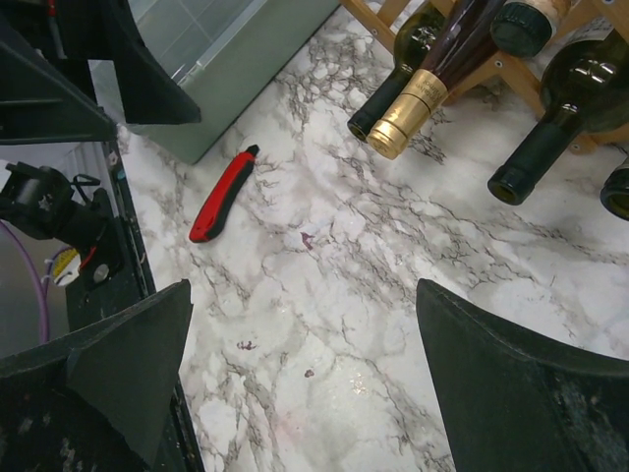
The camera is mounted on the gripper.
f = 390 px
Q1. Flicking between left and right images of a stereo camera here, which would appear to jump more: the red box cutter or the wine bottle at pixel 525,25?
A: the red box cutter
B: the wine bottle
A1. B

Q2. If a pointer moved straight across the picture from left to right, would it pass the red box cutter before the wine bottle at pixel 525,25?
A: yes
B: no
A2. A

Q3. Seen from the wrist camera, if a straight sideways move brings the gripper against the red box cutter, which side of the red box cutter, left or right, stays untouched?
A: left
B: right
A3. A

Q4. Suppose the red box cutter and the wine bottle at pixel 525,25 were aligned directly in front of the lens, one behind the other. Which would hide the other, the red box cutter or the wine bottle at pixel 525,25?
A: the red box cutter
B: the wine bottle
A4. B

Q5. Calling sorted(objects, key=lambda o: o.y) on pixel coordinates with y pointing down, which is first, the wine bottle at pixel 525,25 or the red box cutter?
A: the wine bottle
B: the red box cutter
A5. A

